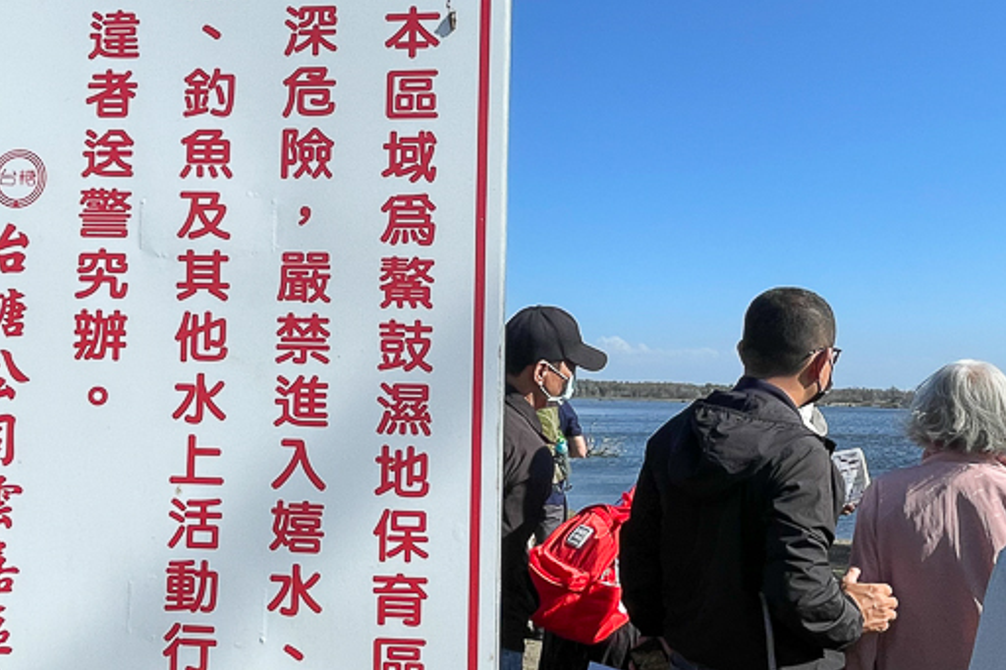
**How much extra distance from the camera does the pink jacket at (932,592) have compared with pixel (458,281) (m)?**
About 0.86 m further away.

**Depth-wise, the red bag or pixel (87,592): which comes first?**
pixel (87,592)

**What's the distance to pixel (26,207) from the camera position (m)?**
Maybe 1.60 m.

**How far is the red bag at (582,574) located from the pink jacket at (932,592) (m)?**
Around 0.81 m.

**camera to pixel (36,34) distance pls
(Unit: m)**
Approximately 1.63 m.

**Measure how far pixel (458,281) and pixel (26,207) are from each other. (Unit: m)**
approx 0.61 m

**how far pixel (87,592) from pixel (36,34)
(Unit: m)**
Estimated: 0.77 m.

